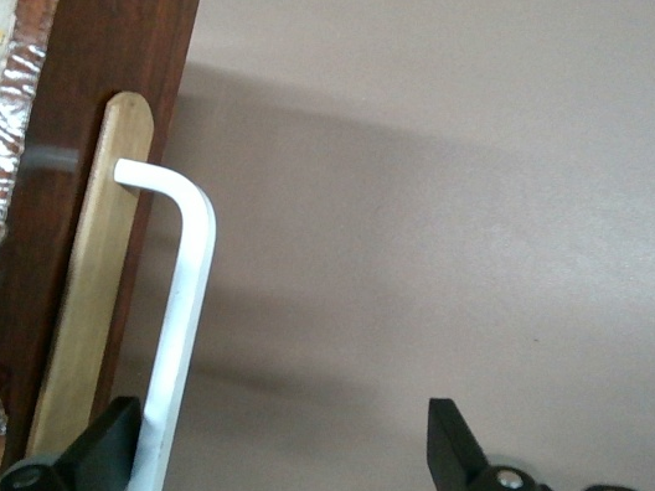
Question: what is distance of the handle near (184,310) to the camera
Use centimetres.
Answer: 13.8 cm

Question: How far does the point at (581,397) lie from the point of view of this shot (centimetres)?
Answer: 26.5 cm

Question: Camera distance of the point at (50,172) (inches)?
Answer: 4.8 in

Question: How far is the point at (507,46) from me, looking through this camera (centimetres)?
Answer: 28.1 cm

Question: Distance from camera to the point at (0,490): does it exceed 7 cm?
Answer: yes

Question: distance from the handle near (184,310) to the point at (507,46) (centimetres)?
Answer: 24.5 cm

